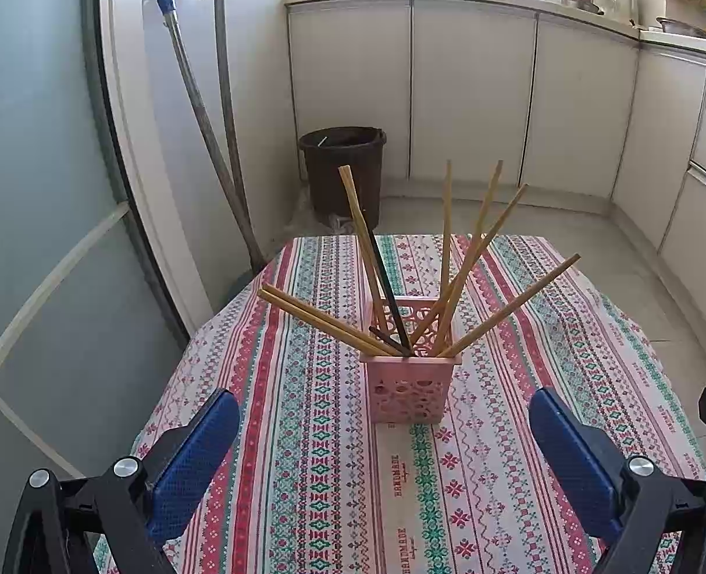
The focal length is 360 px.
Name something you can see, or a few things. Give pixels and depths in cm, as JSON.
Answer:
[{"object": "striped tablecloth", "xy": [416, 501], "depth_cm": 26.2}]

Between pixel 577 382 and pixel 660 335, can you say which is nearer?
pixel 577 382

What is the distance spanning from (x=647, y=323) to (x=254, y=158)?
1.153 meters

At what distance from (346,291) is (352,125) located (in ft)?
2.828

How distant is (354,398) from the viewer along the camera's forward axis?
354 mm

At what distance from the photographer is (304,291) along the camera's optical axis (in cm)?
49.1

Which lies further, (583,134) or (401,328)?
(583,134)

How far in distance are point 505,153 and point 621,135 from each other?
0.471 metres

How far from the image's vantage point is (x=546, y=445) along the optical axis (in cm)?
8.5

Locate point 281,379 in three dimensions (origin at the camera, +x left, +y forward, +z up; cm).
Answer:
(7.9, 37.9, -10.0)

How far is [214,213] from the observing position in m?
0.714

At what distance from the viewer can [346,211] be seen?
3.411ft

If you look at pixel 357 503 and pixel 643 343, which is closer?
pixel 357 503

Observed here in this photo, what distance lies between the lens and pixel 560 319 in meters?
0.398

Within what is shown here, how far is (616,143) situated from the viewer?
0.965 m

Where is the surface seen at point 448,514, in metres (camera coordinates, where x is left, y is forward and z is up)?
(-0.075, 0.248, -0.190)

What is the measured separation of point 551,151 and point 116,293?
1290mm

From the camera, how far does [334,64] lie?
3.320ft
